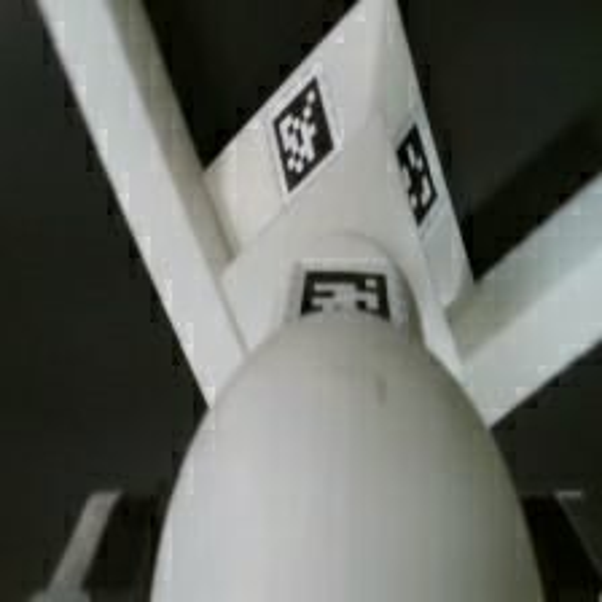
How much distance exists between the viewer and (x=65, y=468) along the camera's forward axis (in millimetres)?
224

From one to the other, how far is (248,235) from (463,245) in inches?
3.70

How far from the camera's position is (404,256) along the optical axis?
0.411ft

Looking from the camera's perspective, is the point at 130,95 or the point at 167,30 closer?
the point at 130,95

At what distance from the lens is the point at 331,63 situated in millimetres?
163

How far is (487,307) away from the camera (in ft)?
0.585

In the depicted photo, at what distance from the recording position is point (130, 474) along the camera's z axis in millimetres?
222

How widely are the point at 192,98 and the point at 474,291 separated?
0.426 ft

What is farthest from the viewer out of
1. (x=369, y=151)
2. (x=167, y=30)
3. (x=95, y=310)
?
(x=95, y=310)

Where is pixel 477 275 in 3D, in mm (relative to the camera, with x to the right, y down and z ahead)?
(77, -5, 190)

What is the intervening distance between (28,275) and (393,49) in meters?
0.176

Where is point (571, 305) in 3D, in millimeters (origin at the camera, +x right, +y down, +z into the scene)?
(99, 2, 159)

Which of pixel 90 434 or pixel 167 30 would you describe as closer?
pixel 167 30

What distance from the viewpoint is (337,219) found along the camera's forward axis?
124 millimetres

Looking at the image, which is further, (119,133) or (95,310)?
(95,310)

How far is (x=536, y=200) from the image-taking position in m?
0.182

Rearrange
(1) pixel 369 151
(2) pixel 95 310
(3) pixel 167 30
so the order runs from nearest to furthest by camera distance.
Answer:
(1) pixel 369 151 → (3) pixel 167 30 → (2) pixel 95 310

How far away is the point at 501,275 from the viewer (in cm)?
18.5

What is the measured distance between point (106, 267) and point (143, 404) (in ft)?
0.139

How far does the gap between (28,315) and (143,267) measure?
61 mm

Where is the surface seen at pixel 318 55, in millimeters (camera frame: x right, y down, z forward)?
(5, -53, 165)

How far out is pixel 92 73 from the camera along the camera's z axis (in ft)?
0.496

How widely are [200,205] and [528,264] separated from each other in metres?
0.136
